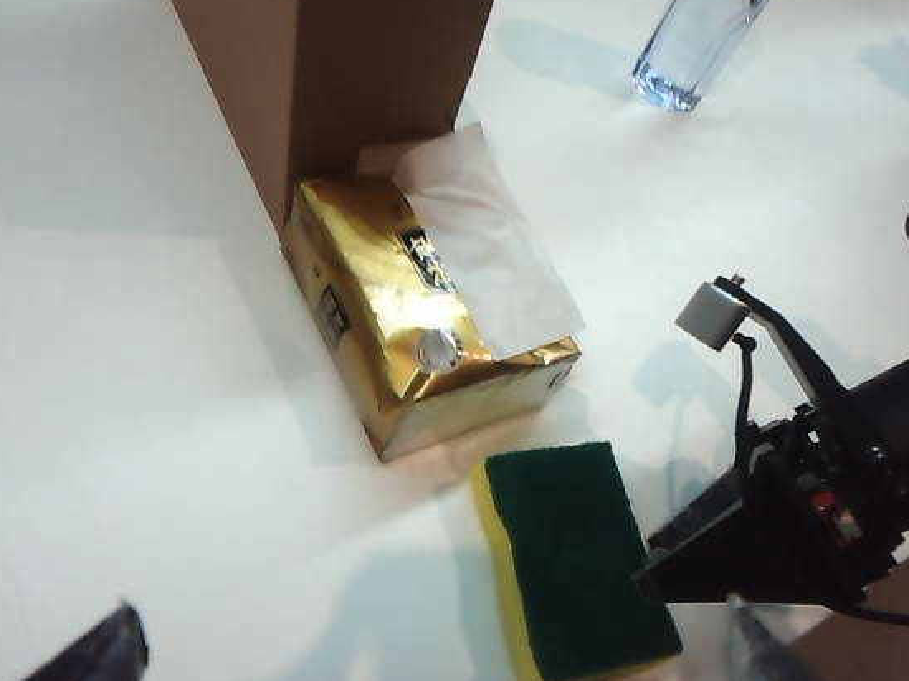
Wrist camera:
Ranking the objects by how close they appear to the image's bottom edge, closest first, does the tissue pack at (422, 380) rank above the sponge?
no
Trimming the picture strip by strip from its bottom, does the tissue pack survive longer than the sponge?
yes
